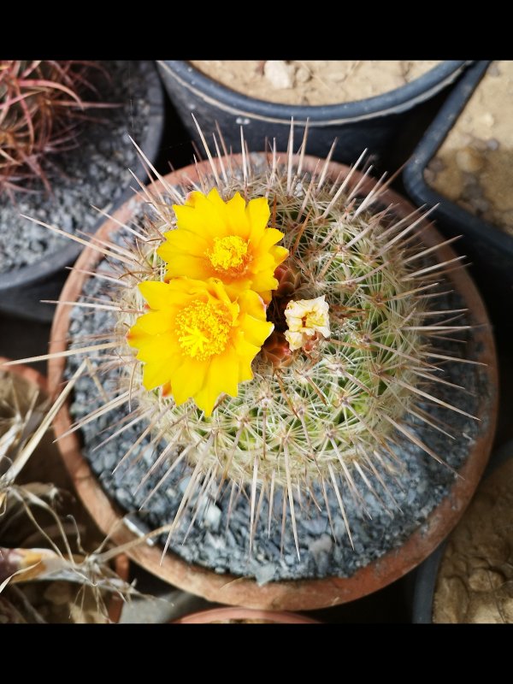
I'm curious how wide the globular green cactus at column 312, row 375 is. Answer in a sentence.
The globular green cactus at column 312, row 375 is approximately 11.1 centimeters in width.
Verify: width of the terracotta pot at column 305, row 586 > 30 centimeters?
no
Which has the lower depth value, the terracotta pot at column 305, row 586 or the globular green cactus at column 312, row 375? Answer in a sentence.
Between the terracotta pot at column 305, row 586 and the globular green cactus at column 312, row 375, the one closer to the camera is the globular green cactus.
